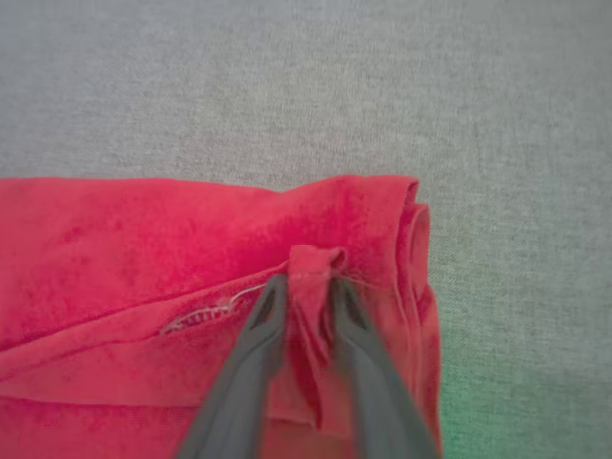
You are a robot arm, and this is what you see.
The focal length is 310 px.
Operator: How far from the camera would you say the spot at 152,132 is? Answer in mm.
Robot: 149 millimetres
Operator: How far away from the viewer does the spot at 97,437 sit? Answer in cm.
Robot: 9.9 centimetres
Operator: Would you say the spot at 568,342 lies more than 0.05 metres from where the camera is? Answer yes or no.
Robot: yes
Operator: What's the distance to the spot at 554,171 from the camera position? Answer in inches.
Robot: 5.2 inches
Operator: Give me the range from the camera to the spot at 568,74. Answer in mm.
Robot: 151 millimetres
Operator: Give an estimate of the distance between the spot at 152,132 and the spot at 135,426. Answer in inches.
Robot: 4.8 inches
